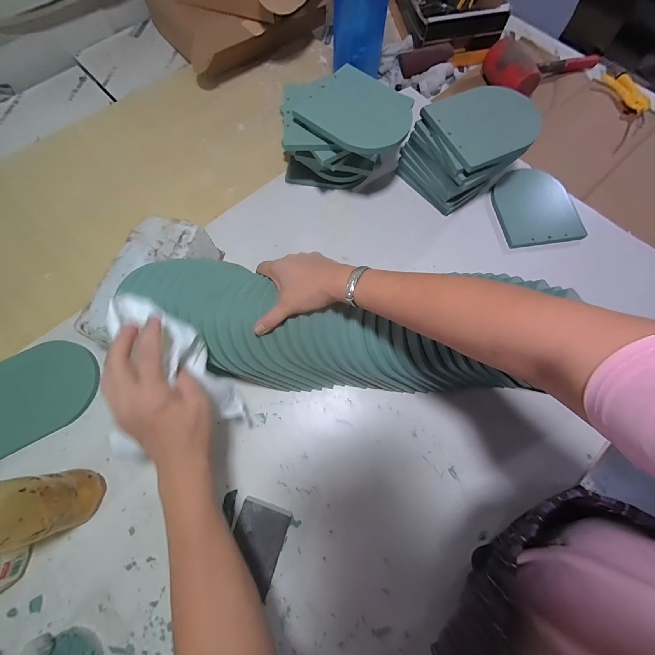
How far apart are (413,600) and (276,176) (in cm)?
76.1

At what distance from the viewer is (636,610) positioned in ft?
0.535

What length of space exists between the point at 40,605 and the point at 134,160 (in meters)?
0.763

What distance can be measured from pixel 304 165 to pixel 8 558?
75.2 cm

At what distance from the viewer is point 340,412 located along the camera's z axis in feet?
1.514

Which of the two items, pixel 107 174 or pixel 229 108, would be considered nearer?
pixel 107 174

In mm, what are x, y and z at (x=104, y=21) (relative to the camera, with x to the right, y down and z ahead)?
(-585, -802, 757)

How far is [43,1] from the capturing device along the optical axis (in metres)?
0.679

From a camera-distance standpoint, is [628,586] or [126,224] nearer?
[628,586]

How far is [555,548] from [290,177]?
2.182 feet

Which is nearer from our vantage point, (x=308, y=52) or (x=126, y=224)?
(x=126, y=224)

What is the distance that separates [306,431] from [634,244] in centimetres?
71.4

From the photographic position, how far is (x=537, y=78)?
2.215 feet

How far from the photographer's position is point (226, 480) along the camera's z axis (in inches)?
16.95

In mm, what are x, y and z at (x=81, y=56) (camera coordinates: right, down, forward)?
(-639, -705, 750)

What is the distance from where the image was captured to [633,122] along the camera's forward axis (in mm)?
702

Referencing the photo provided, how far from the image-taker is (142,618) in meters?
0.379

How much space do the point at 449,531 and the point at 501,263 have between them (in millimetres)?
486

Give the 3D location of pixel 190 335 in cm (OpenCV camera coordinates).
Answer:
(-15.5, 0.9, 32.8)

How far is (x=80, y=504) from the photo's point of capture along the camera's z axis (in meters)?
0.383

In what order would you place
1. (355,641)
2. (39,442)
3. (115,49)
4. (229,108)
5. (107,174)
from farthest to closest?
(115,49), (229,108), (107,174), (39,442), (355,641)

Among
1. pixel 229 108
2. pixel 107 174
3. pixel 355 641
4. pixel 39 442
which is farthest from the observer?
pixel 229 108

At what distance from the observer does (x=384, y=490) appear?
42.8 centimetres
